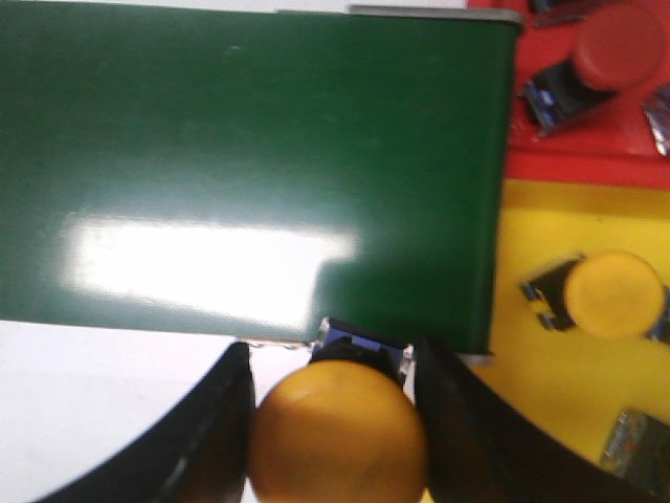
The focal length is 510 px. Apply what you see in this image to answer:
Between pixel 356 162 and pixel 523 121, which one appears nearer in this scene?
pixel 356 162

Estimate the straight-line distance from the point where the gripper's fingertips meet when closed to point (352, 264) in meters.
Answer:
0.111

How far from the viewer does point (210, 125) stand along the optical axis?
233 mm

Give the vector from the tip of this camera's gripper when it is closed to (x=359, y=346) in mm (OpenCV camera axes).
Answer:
(4, -6, 7)

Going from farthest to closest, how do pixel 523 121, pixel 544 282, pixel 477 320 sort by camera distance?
pixel 523 121
pixel 544 282
pixel 477 320

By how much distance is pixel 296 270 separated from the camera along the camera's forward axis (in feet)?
0.743

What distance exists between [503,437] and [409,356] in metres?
0.061

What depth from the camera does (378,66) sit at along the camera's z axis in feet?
0.755

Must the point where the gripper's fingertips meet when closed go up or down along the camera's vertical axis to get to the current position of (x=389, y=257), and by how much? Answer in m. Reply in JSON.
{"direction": "up", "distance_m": 0.024}

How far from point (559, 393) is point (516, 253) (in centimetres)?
7.9

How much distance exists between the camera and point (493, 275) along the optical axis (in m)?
0.223

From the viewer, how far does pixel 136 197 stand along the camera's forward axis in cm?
23.3

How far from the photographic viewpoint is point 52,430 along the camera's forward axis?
30.0 centimetres

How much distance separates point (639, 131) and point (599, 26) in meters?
0.090

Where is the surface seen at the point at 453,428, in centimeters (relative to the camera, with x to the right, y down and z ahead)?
(2.0, 3.1, 8.6)

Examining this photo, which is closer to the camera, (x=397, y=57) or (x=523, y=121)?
(x=397, y=57)

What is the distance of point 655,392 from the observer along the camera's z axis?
0.912 feet

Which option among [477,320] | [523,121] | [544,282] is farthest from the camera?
[523,121]

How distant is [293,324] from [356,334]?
9.8cm

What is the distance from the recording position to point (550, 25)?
291mm

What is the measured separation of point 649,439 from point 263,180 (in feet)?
0.722

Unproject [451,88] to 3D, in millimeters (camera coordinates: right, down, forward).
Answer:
(53, -66, 227)

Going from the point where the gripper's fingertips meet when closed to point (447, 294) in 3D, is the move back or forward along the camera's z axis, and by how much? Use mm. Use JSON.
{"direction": "forward", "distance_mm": 105}

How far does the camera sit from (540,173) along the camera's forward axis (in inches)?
10.20

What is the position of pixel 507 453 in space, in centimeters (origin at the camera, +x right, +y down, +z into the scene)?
(2.4, 2.9, 7.1)

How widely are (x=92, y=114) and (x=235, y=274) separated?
9.9 centimetres

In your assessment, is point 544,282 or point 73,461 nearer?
point 544,282
